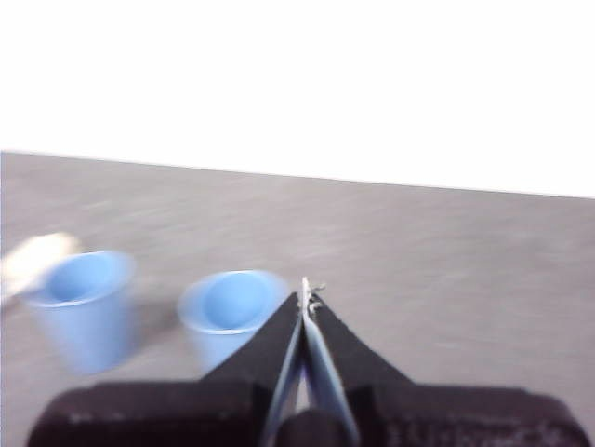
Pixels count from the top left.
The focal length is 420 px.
Query: In terms of distance to the camera, which is greater: point (475, 148) or point (61, 307)?
A. point (61, 307)
B. point (475, 148)
Result: B
Query: Camera-to-point (522, 131) range?
A. 403 mm
B. 718 mm
C. 227 mm
D. 1277 mm
Result: B
Query: Which object has the greater depth, point (319, 32) or point (333, 324)?
A. point (319, 32)
B. point (333, 324)
Result: A
Query: How much further away from here is point (310, 341) than point (349, 401)?
A. 36 mm
B. 17 mm
Result: A
Query: Give an estimate of the distance between point (522, 131) and point (61, 307).
A. 717 mm
B. 1500 mm
Result: A
